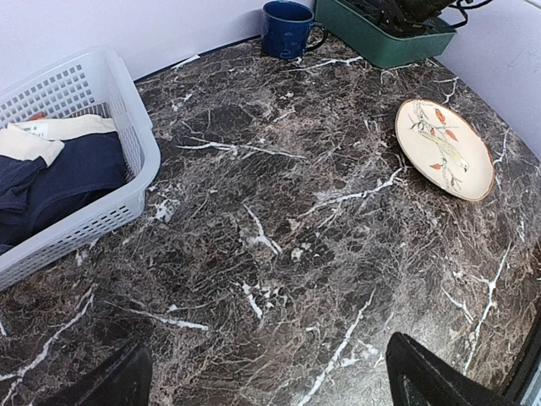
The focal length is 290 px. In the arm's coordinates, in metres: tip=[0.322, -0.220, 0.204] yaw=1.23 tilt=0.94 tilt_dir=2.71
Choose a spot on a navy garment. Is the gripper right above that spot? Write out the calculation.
Navy garment: at (87, 171)
Going straight down, the gripper lands at: (246, 355)
Offset right in the image ≈ -0.192 m
Offset up in the image ≈ 0.181 m
Image right, in the arm's axes = (cos(yaw), sin(yaw)) = (cos(1.23), sin(1.23)) = (0.334, 0.942)
Image up, in the arm's axes = (-sin(yaw), cos(yaw)) = (-0.942, 0.334)
Move = offset right × image right + offset up × image up = -0.192 × (0.334, 0.942) + 0.181 × (-0.942, 0.334) = (-0.235, -0.120) m
New position = tip + move = (0.322, -0.220) + (-0.235, -0.120) = (0.087, -0.340) m
Distance to move = √((-0.235)² + (-0.120)²) = 0.264 m
Lined up (within 0.02 m)? 0.264 ≥ 0.02, so no
